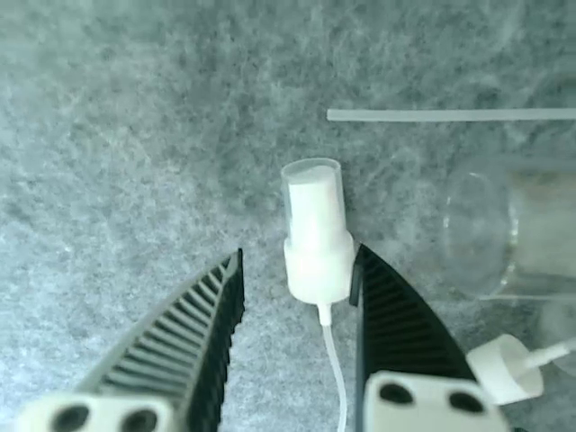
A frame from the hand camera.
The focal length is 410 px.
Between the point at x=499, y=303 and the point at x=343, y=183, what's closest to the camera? The point at x=343, y=183.
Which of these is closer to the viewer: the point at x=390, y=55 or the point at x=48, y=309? The point at x=390, y=55.
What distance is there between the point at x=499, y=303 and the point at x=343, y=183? 8.4 cm.
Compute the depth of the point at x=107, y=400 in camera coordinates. 7.4 cm.
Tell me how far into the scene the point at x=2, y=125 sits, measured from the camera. 11.0 cm.
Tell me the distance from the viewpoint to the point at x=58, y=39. 10.1 cm.
